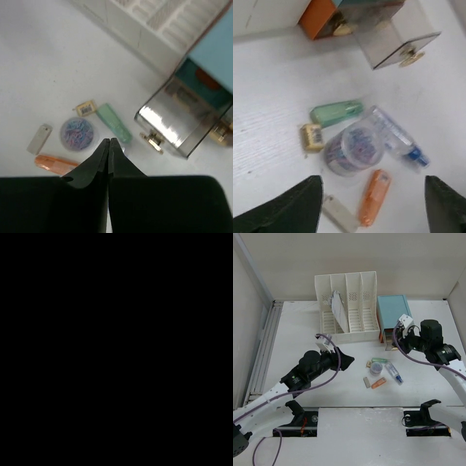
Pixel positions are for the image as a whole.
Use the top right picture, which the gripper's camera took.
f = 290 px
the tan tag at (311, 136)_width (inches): 1.0
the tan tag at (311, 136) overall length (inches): 1.5
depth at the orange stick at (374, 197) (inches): 15.4
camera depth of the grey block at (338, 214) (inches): 13.8
